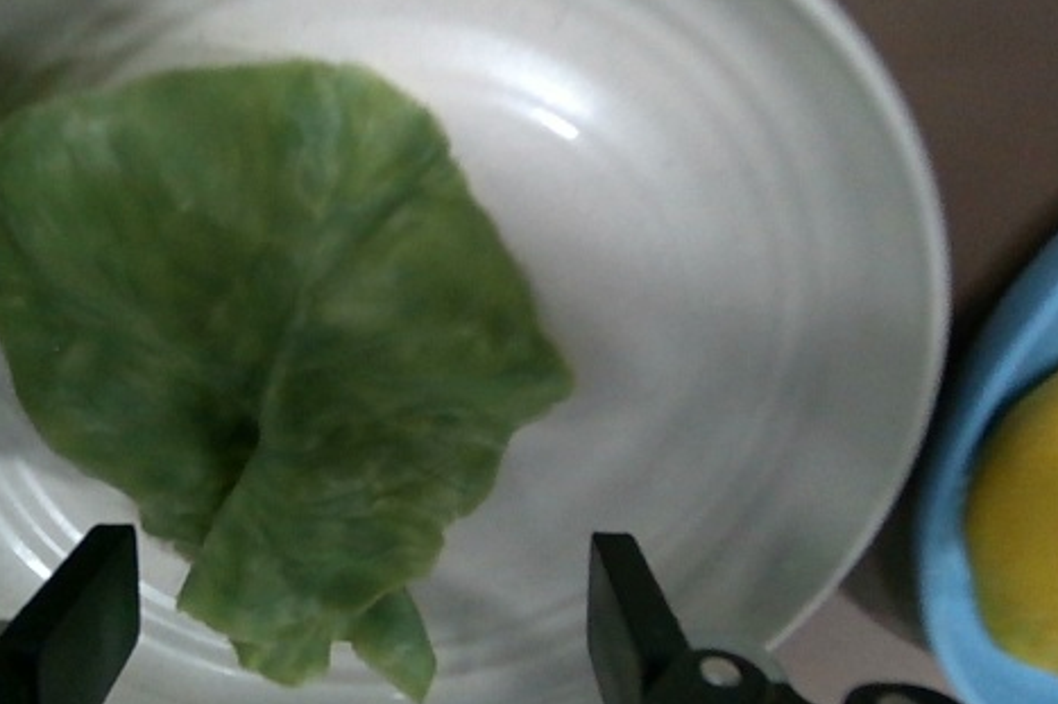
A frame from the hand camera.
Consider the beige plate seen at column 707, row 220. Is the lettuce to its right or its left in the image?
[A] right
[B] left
[B] left

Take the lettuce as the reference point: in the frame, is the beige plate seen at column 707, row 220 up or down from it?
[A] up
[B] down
[A] up

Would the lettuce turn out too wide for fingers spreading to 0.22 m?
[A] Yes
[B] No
[B] No

